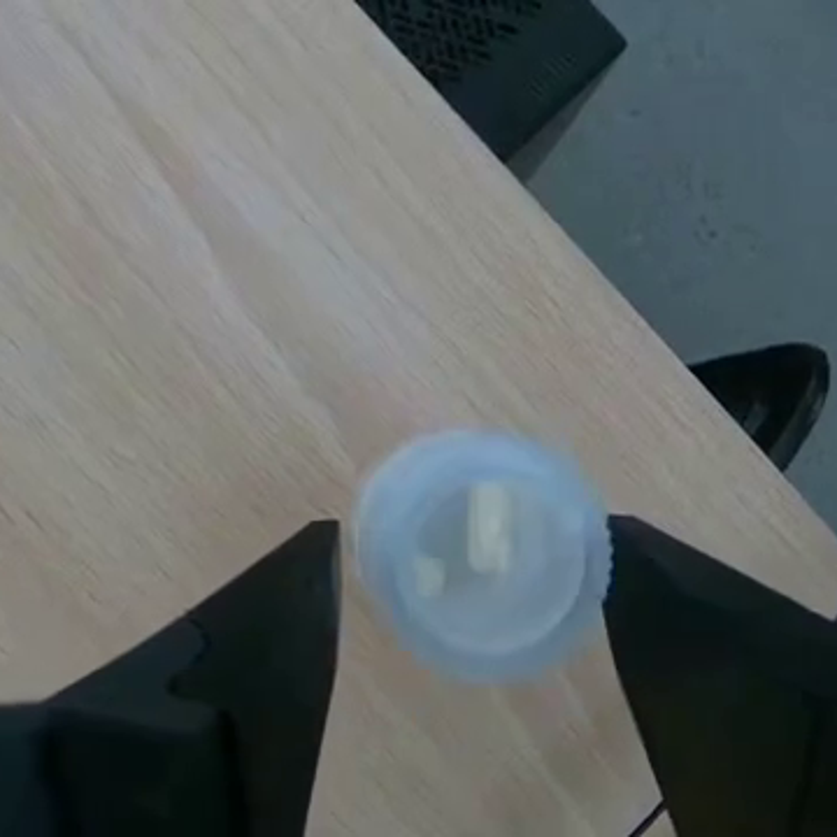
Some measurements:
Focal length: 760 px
1. What's the spacing between the jaw tips and the bluish cap at pixel column 480, row 554?
Approximately 1.4 centimetres.
